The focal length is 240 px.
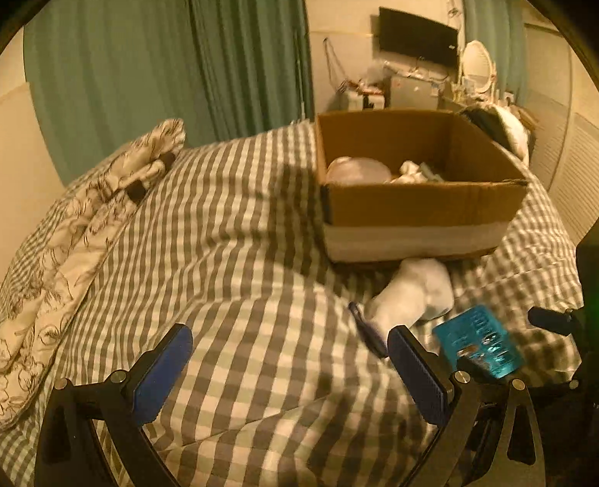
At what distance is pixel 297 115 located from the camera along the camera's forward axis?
1908 millimetres

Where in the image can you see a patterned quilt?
[67, 226]

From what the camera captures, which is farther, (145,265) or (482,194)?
(145,265)

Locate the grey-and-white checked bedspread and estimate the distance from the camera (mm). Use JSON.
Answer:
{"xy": [228, 241], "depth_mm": 253}

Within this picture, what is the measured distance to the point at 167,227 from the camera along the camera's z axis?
0.28 meters

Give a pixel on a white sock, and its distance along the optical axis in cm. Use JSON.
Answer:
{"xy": [414, 296], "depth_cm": 19.6}

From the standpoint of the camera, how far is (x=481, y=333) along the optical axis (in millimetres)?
168

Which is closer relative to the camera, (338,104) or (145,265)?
(145,265)

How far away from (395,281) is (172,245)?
0.26 metres

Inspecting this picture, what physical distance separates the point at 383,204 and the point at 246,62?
2.08 m

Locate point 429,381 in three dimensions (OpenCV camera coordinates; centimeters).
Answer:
(4.7, 4.8, 6.5)

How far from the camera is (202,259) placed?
0.806ft

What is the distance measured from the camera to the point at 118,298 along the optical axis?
0.24 metres

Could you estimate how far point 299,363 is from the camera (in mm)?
141

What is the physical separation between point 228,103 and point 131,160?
5.963 feet

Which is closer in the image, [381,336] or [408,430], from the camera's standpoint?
[408,430]

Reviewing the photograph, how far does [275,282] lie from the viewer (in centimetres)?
21.0

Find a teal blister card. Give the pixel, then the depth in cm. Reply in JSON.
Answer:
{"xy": [479, 345], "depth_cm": 15.8}

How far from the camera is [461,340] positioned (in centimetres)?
17.2

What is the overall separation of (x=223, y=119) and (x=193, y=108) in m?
0.39

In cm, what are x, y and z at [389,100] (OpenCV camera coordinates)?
(65.2, -103.6, 139.4)

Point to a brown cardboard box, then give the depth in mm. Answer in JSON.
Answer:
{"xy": [417, 204], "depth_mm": 173}
